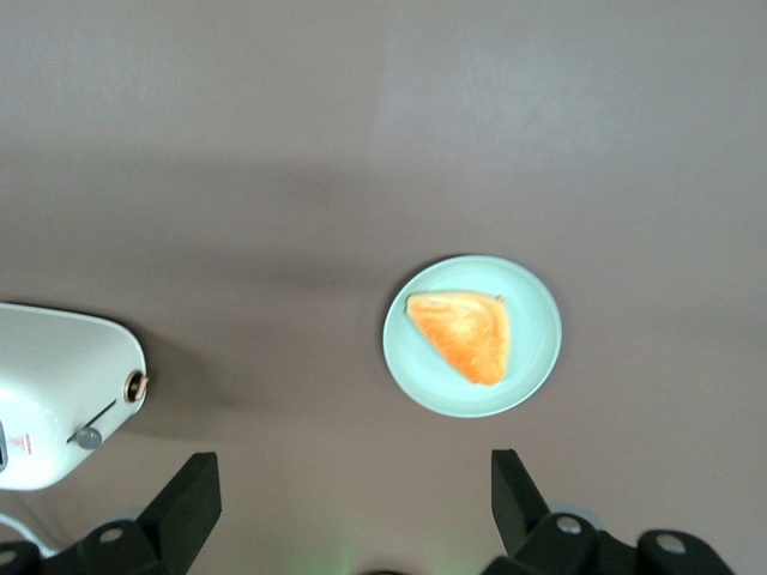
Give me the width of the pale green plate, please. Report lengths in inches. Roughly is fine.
Around 8 inches across.

